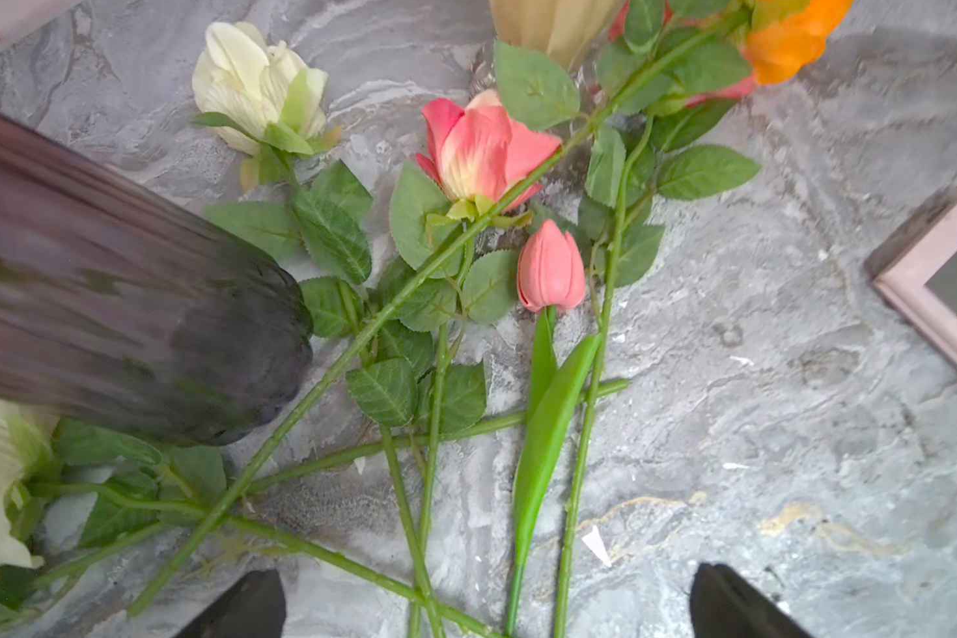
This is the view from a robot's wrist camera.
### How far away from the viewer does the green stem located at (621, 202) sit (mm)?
It's about 246 mm away.

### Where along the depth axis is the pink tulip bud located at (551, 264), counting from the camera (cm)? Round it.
Close to 22 cm.

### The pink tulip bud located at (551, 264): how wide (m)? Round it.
0.03 m, roughly.

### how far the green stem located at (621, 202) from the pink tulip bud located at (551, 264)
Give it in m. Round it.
About 0.06 m apart.

